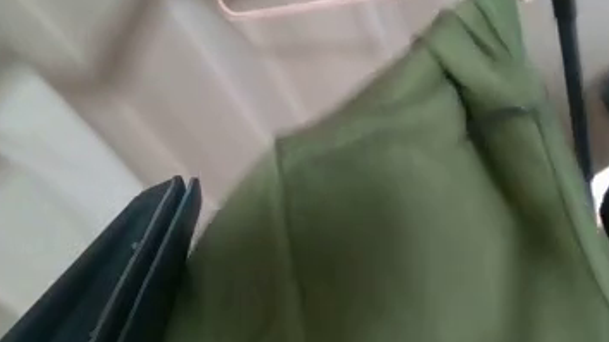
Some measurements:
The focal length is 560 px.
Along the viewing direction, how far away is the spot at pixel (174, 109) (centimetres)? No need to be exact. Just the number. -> 56
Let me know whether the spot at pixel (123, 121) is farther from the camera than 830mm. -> No.
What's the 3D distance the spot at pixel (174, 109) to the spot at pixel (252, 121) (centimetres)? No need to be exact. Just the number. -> 9
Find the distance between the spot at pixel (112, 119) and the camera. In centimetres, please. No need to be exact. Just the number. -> 53
